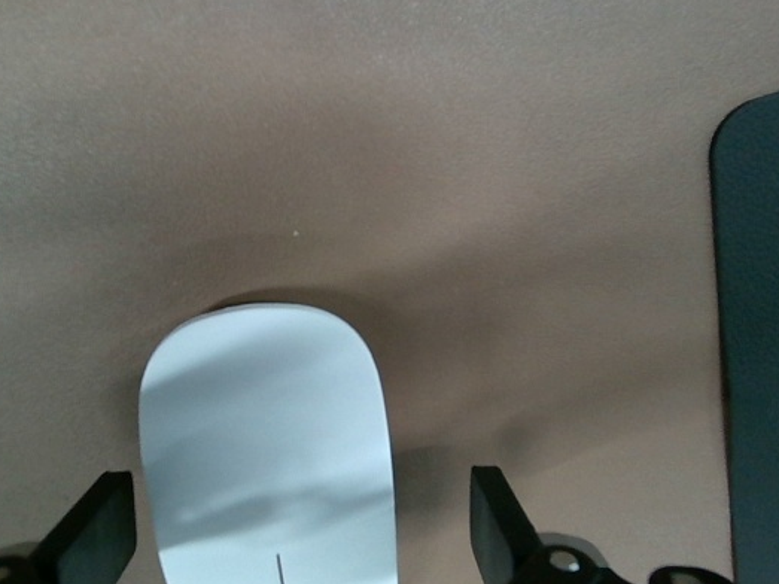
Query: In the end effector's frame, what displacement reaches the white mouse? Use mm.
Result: 7 left; 24 up; 26 back
